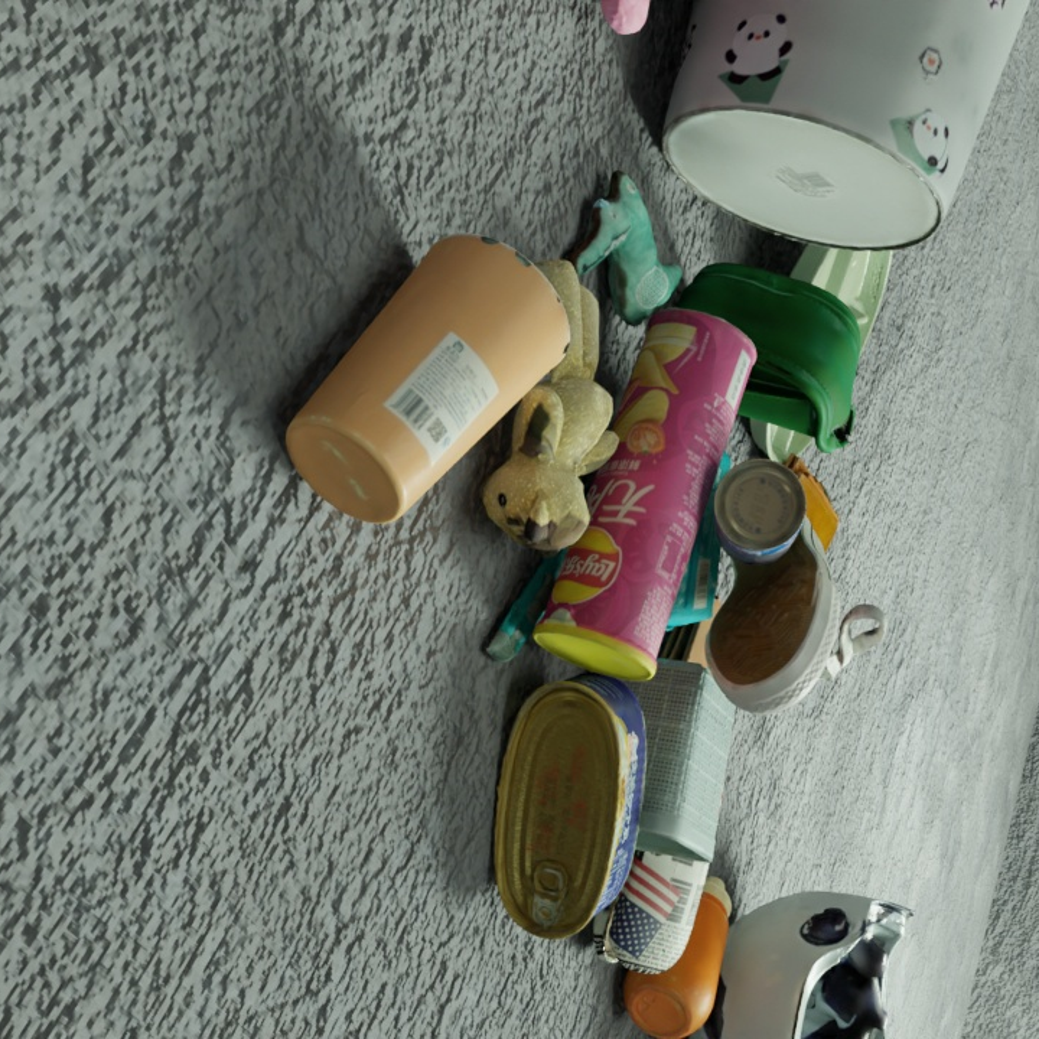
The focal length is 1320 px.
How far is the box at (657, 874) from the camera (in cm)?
89.6
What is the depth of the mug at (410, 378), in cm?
57.7
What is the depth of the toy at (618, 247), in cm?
78.2
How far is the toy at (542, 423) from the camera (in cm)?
70.0
